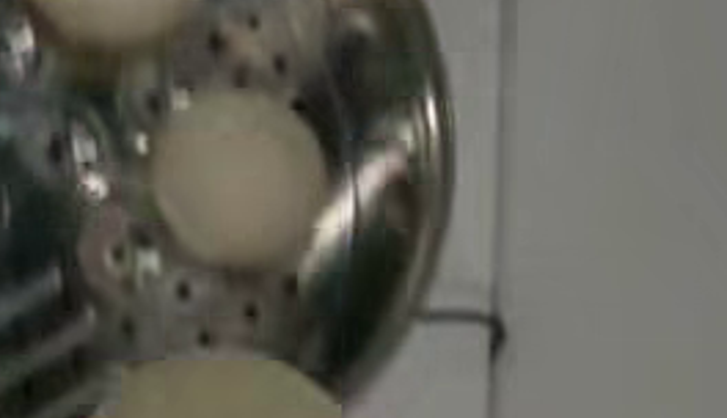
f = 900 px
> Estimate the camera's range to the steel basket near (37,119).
About 36.5 centimetres
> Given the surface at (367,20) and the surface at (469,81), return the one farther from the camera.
The surface at (469,81)
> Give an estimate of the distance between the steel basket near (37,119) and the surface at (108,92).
About 3.5 centimetres
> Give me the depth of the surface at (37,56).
About 37.4 centimetres
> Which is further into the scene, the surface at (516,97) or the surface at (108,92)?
The surface at (516,97)
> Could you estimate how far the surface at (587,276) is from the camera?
About 58.2 centimetres
